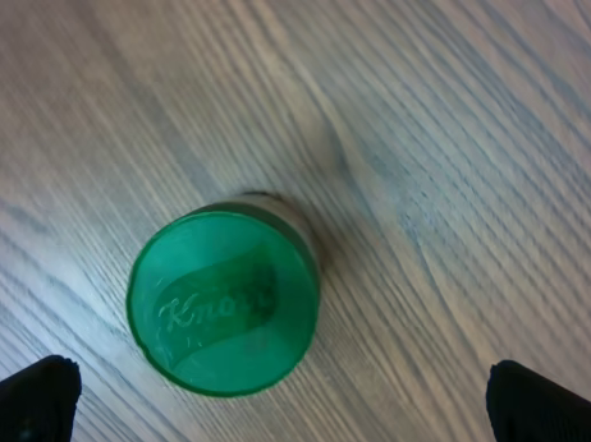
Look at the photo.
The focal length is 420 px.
**Question:** Is the green-lidded jar to the gripper's left or to its right? Tell me briefly.
**Answer:** left

**Question:** Would moving the gripper 2 centimetres in its pointing direction leave it still before the green-lidded jar? (yes/no)
**Answer:** Yes

